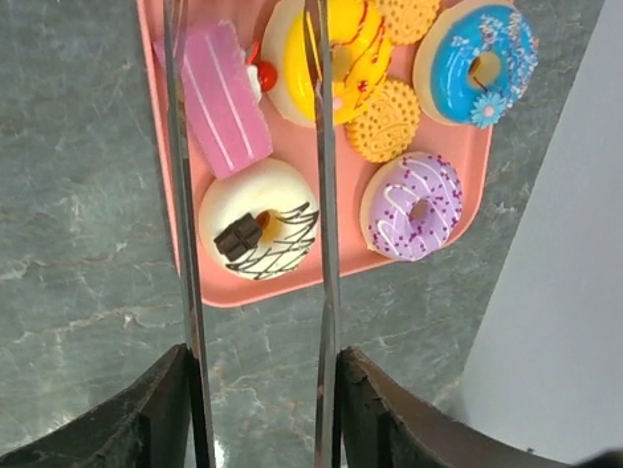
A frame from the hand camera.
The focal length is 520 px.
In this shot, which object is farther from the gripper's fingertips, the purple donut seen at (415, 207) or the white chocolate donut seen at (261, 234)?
The purple donut.
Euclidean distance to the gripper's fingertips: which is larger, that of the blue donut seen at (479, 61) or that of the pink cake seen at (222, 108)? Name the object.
The blue donut.
